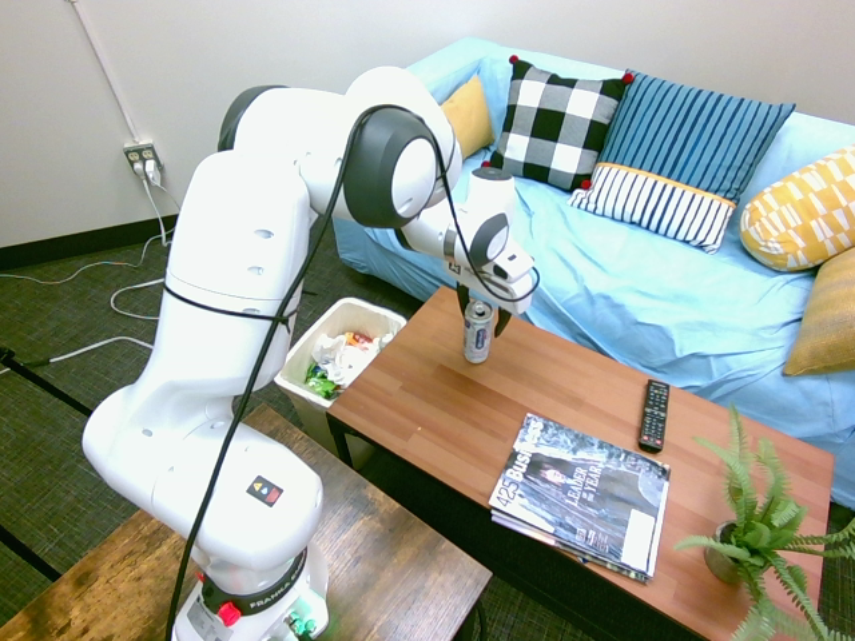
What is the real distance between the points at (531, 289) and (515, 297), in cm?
3.7
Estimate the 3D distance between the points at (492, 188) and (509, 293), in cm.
20.4
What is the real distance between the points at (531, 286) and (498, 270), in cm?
7.3
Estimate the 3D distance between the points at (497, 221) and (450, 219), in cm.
7.4
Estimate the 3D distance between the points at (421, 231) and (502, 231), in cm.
13.1
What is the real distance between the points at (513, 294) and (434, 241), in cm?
19.2
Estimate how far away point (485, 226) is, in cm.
81.8
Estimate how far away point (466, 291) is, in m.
1.073
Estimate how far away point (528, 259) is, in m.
0.943
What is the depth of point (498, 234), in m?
0.841
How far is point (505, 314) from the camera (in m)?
1.022
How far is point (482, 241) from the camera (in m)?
0.818
